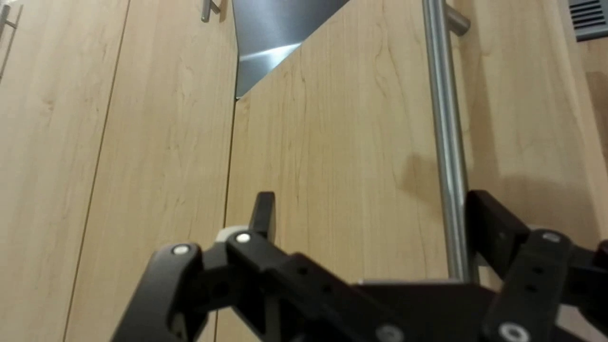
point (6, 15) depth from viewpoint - 80.4cm
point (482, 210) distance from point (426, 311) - 7.5cm
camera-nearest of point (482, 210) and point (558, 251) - point (558, 251)
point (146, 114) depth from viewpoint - 54.2cm
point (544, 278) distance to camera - 8.9cm
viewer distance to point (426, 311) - 8.6cm
